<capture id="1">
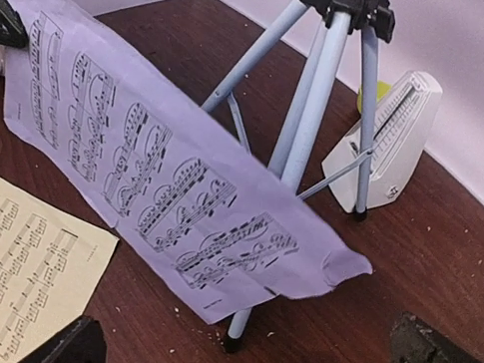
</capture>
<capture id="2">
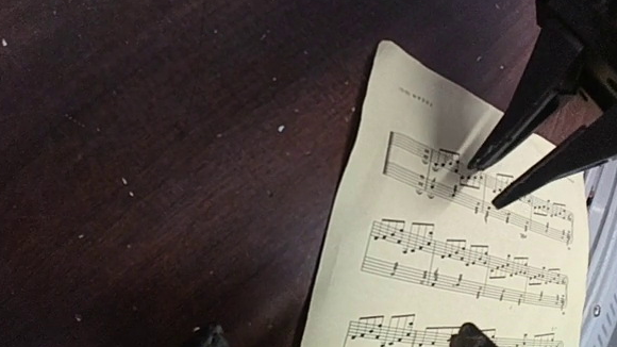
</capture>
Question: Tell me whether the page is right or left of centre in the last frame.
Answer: right

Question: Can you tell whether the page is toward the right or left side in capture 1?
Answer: left

